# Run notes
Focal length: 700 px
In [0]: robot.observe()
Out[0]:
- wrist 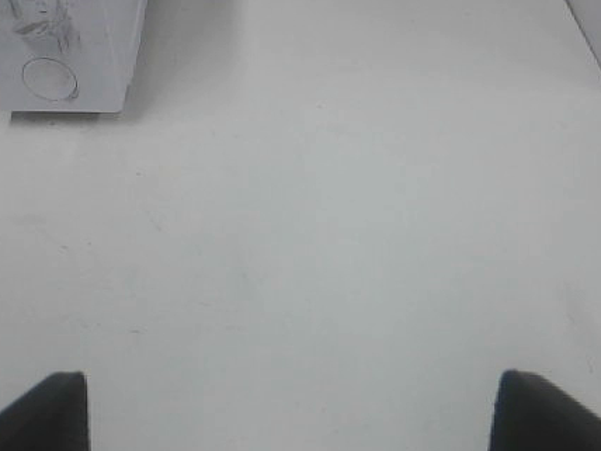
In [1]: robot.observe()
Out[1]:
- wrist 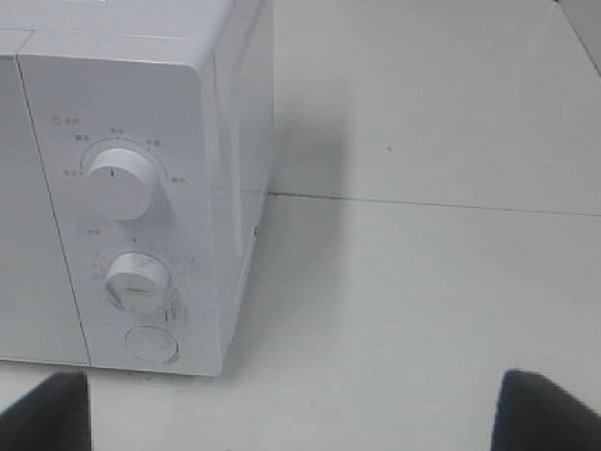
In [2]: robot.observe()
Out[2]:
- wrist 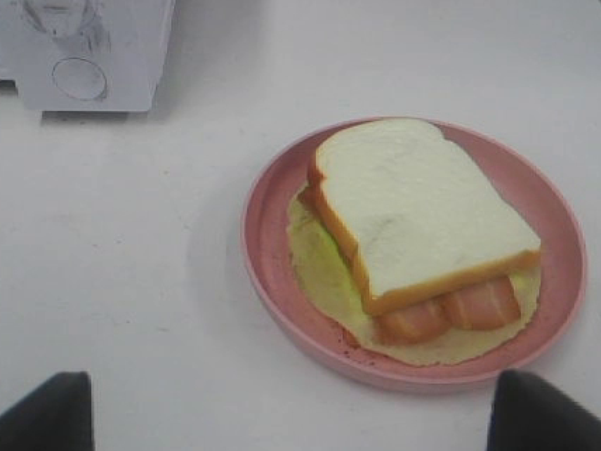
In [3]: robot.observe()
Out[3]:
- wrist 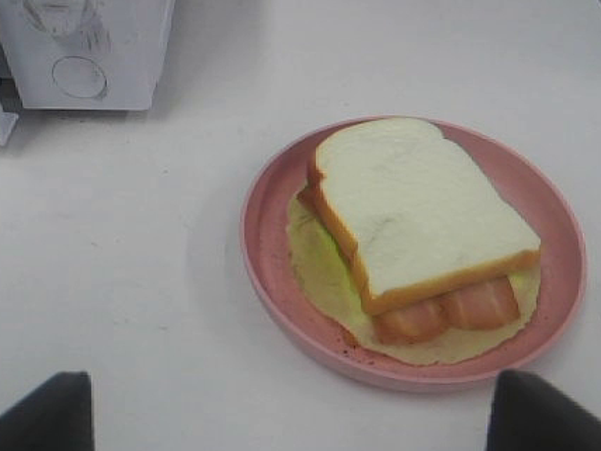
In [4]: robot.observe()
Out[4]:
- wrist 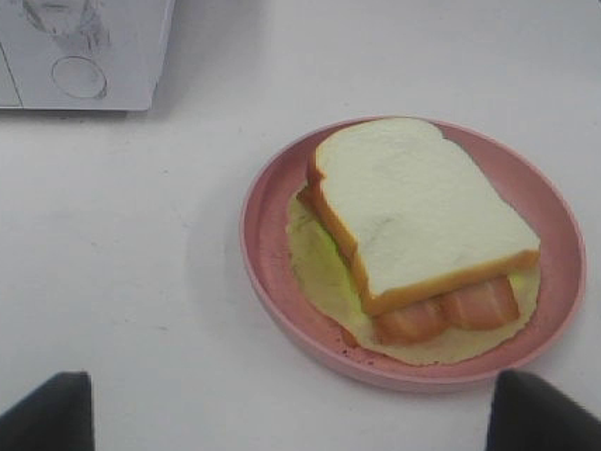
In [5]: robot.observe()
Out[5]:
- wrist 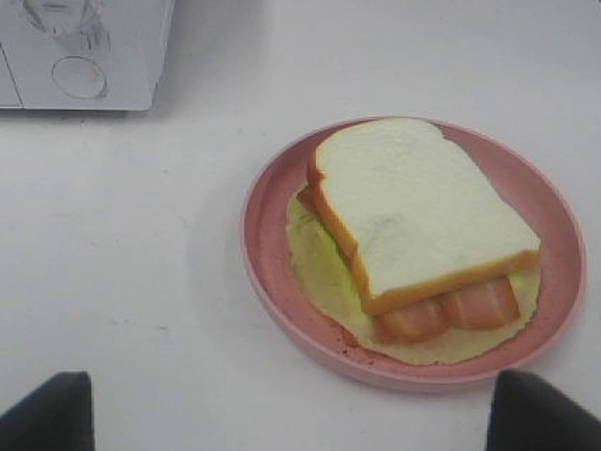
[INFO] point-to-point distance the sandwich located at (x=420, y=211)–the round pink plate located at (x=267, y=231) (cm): 10
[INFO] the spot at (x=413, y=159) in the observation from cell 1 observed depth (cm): 74
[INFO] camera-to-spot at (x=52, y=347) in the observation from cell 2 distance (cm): 41
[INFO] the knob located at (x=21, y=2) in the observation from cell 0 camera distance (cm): 42
